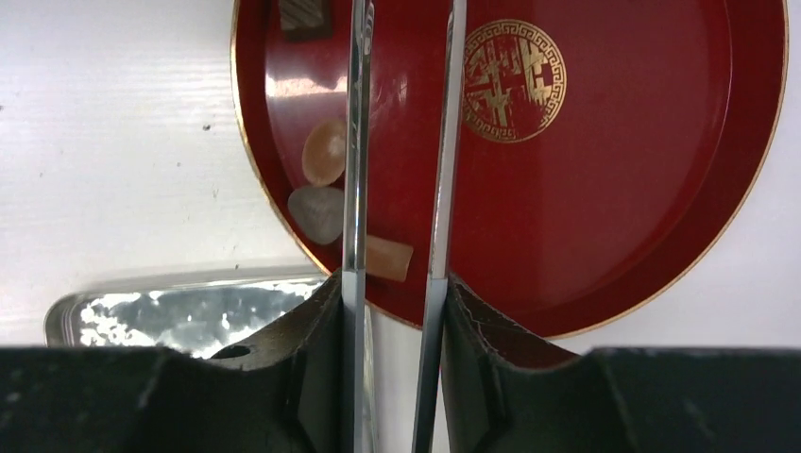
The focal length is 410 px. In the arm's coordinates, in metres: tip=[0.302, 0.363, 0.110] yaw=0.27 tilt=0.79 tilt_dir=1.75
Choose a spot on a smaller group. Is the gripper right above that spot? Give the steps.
Smaller group: at (324, 184)
Where the gripper would land: (381, 243)
Error right in the picture ≈ -0.030 m
Error up in the picture ≈ 0.032 m
Picture right, in the arm's axes = (cos(yaw), sin(yaw)) = (cos(0.27), sin(0.27)) = (0.964, 0.267)
Picture up, in the arm's axes = (-sin(yaw), cos(yaw)) = (-0.267, 0.964)
Move = error right × picture right + error up × picture up = -0.030 × (0.964, 0.267) + 0.032 × (-0.267, 0.964) = (-0.037, 0.023) m
Target = tip + move = (0.302, 0.363) + (-0.037, 0.023) = (0.265, 0.386) m
Length of the move = √((-0.037)² + 0.023²) = 0.044 m
Lined up (within 0.02 m)? 0.044 ≥ 0.02, so no
